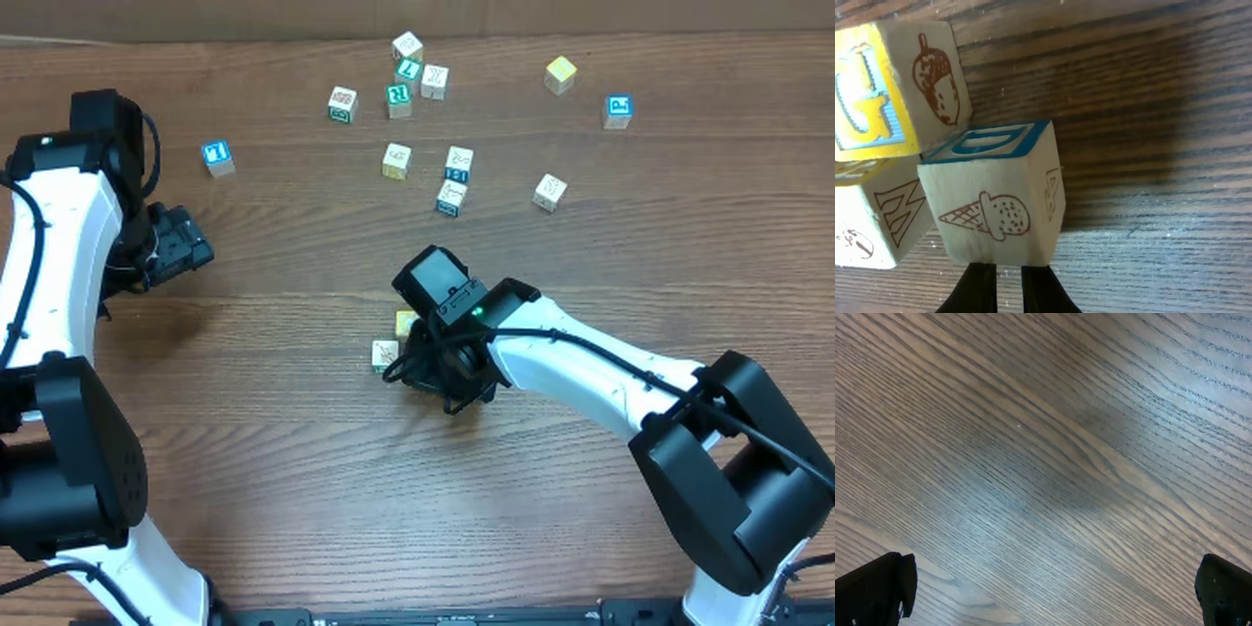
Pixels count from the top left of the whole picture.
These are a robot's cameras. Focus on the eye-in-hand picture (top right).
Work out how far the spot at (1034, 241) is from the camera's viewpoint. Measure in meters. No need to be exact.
About 0.07 m.

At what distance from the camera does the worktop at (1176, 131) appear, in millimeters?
About 81 mm.

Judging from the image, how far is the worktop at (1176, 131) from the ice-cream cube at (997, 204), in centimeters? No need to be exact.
About 5 cm.

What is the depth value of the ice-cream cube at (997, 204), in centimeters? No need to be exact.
About 7 cm.

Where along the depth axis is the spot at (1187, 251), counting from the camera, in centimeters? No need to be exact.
About 10 cm.

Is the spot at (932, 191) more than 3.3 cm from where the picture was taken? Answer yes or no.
Yes.

